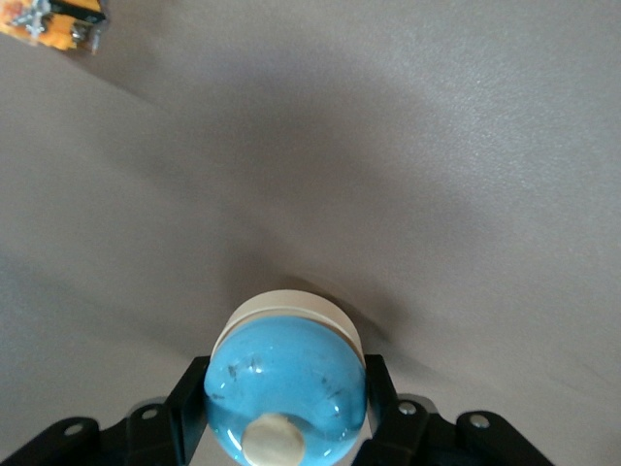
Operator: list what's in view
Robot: A rounded blue and cream object, black gripper fingers, and part of a shiny orange item on a grey surface.
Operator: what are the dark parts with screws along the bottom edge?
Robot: the gripper's fingers
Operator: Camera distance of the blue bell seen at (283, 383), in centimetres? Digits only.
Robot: 11.6
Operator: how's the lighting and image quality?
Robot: Lighting is dim with soft shadows on the surface, and the image is a bit grainy.
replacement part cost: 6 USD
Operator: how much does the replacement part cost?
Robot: 6 USD
